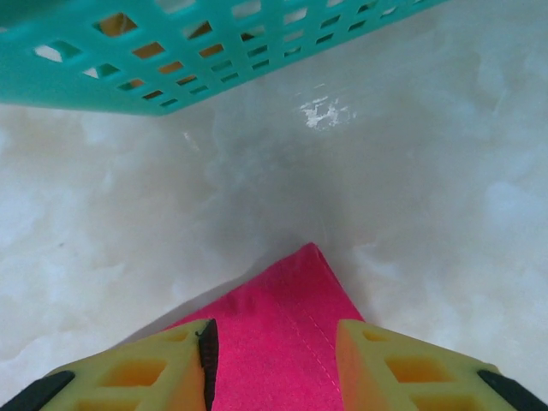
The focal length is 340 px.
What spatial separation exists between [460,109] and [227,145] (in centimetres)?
8.5

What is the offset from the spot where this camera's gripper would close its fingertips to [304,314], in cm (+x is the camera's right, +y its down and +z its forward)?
(1.0, 0.3, 2.8)

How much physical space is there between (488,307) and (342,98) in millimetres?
90

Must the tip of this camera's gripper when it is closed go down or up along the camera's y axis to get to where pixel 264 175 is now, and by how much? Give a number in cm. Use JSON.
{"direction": "up", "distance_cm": 4.8}

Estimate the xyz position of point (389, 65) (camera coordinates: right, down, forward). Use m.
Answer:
(0.042, -0.053, 0.122)

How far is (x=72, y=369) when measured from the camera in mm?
65

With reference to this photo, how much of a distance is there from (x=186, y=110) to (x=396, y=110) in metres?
0.079

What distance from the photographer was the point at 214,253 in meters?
0.126

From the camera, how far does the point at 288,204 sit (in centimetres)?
12.4

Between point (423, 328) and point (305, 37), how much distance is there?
103 mm

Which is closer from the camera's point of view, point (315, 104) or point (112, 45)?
point (112, 45)

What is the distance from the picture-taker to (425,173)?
0.120 metres

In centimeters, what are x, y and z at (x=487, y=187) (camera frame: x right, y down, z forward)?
(7.5, -0.7, 11.7)

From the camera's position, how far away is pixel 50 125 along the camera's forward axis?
0.135 m

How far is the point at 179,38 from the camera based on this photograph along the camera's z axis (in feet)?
0.222

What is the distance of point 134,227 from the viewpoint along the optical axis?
13.0 centimetres

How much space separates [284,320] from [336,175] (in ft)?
0.183

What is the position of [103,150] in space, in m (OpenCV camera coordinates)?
(-0.068, -0.023, 0.133)

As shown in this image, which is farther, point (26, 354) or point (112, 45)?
point (26, 354)

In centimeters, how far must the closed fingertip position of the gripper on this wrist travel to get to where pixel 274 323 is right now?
2.9

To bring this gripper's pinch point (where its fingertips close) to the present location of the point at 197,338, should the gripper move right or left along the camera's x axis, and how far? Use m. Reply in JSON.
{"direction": "left", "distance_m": 0.019}

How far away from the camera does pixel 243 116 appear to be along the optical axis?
127mm

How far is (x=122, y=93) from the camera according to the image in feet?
0.281
